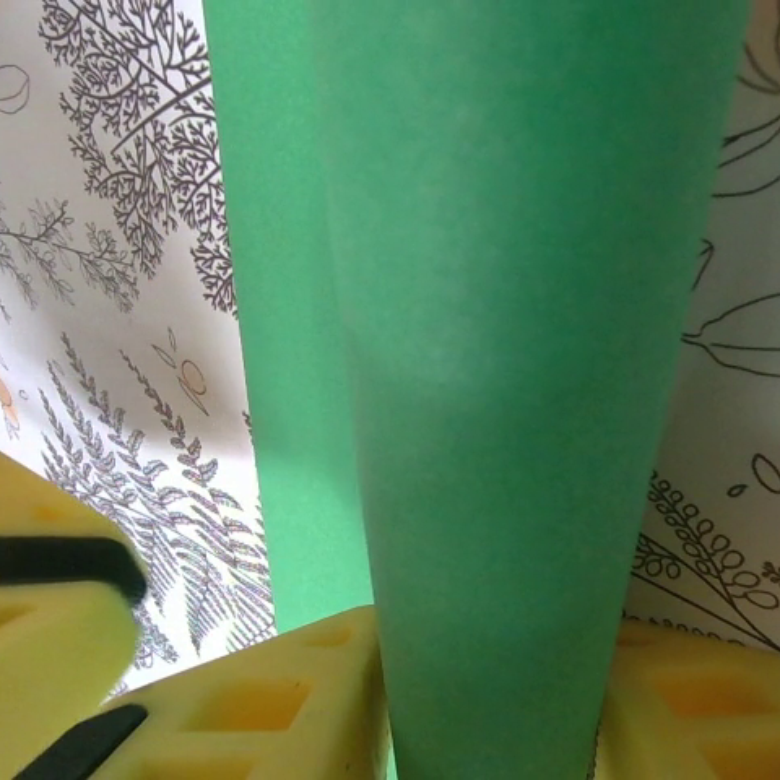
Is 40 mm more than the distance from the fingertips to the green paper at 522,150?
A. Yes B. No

B

